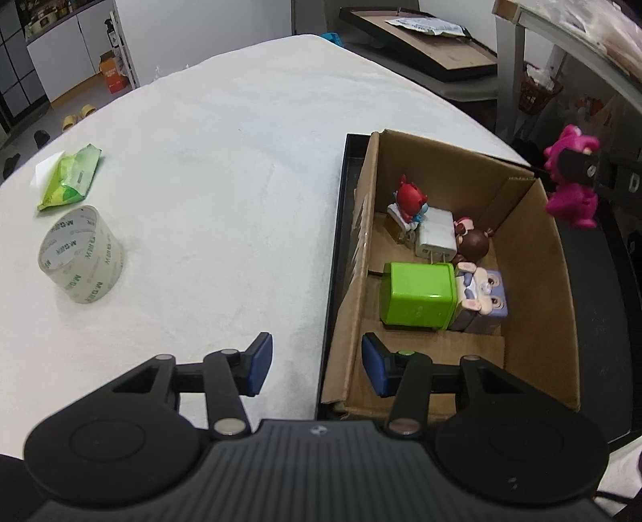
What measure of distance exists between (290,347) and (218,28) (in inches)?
62.88

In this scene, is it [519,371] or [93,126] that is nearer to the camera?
[519,371]

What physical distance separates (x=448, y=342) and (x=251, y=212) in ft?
0.718

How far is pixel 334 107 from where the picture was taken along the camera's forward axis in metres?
0.393

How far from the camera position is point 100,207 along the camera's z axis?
0.998 ft

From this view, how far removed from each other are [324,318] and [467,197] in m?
0.168

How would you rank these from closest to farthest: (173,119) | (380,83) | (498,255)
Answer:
1. (498,255)
2. (173,119)
3. (380,83)

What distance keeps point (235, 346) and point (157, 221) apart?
0.168m

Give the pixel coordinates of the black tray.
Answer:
[601,321]

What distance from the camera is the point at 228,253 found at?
0.872ft

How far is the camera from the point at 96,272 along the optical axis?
22.2 centimetres

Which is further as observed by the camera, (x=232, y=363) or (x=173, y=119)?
(x=173, y=119)

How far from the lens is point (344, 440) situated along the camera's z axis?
0.055 metres

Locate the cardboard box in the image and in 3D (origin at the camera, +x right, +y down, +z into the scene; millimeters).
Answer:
(533, 280), at (174, 11, 193)

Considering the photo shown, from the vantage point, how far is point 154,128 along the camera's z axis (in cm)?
38.4

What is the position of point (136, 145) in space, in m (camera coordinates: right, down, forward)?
(-0.274, -0.183, 0.364)

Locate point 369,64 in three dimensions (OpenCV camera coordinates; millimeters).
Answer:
(101, -393, 476)

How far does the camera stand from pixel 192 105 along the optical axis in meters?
0.411

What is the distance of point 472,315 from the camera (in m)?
0.201
